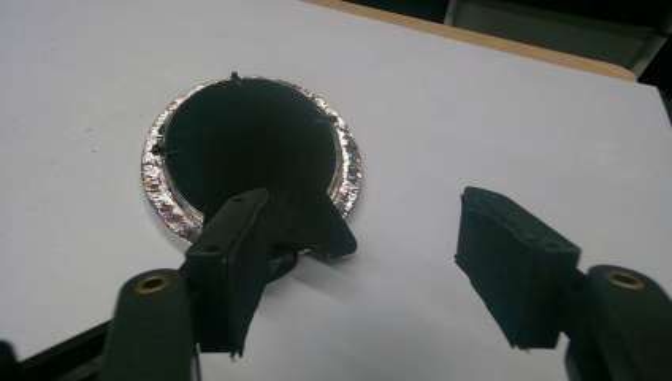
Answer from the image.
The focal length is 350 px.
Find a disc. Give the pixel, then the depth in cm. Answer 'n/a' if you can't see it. (154,170), 18.7 cm
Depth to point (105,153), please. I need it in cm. ~20.7 cm
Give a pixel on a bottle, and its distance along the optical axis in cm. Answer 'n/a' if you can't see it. n/a
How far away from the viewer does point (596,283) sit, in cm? ~6.0 cm
